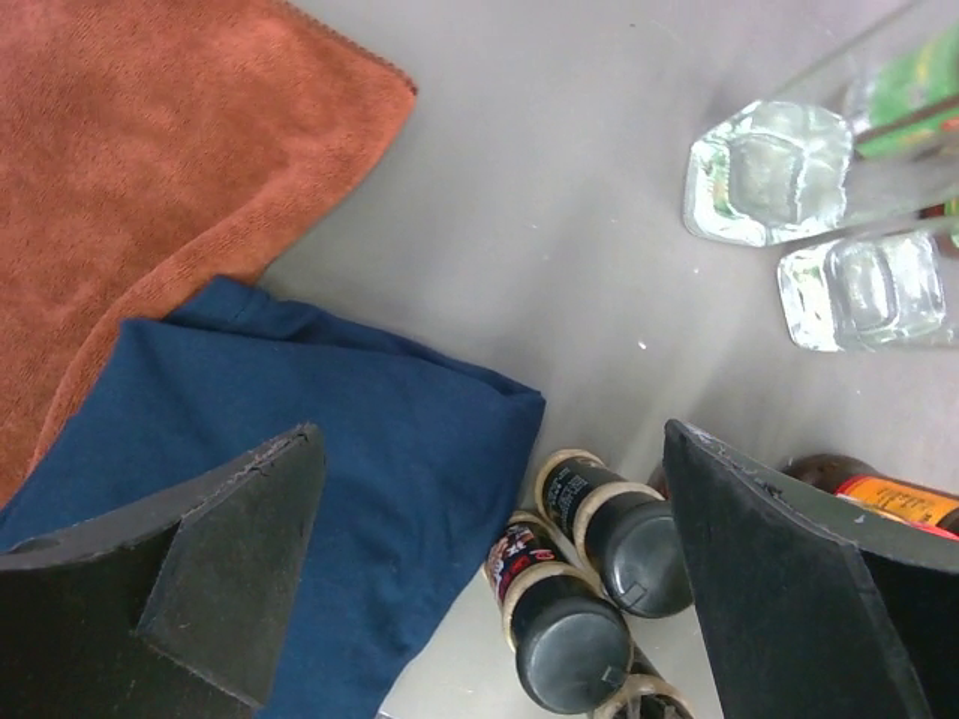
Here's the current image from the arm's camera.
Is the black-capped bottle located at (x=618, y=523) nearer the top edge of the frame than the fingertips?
No.
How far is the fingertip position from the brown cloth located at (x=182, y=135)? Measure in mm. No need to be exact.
The fingertips are 206mm from the brown cloth located at (x=182, y=135).
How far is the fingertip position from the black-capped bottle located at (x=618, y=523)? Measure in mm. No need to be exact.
The fingertips are 75mm from the black-capped bottle located at (x=618, y=523).
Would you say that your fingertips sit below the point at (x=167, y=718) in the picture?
No.
